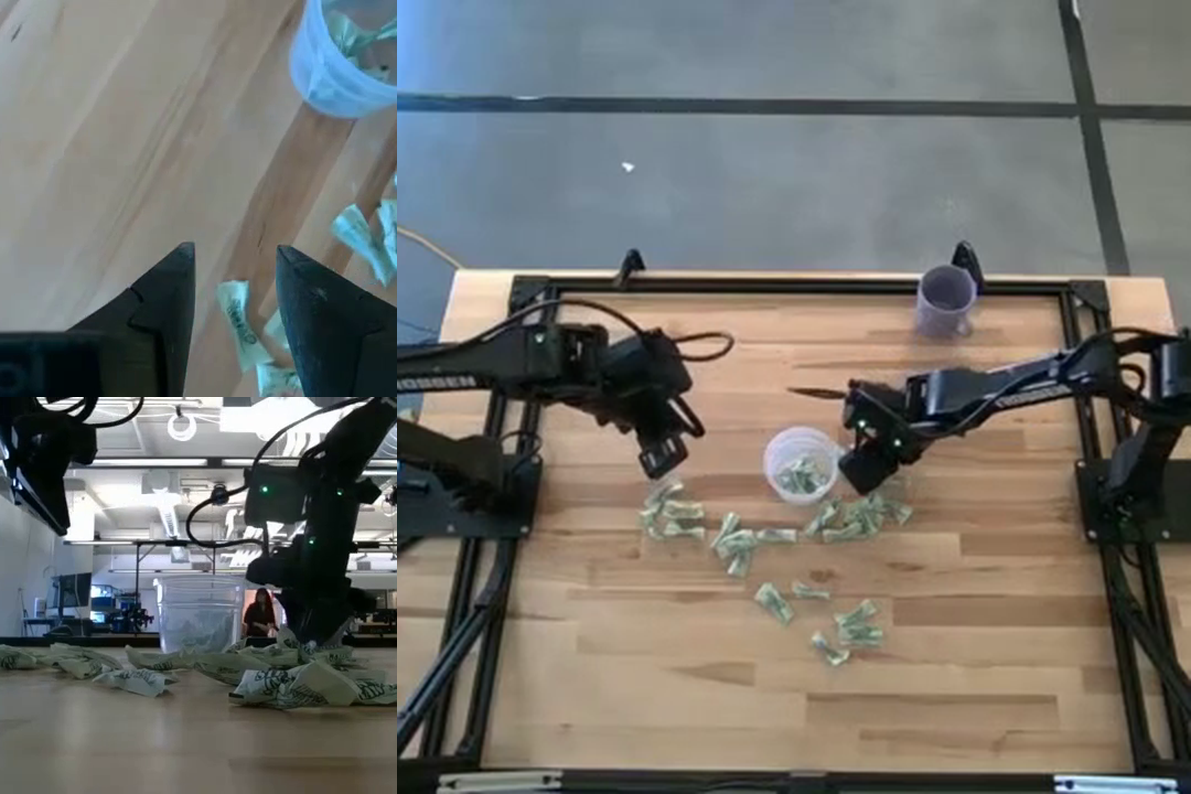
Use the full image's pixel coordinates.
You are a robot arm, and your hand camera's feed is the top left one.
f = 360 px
You point straight at the cup near <338, 86> after moving 7 cm right and 5 cm up.
Relative to where the jaws point in the wrist view, the packet near <237, 320> is 11 cm down.
The camera is separated from the packet near <237, 320> by 26 cm.
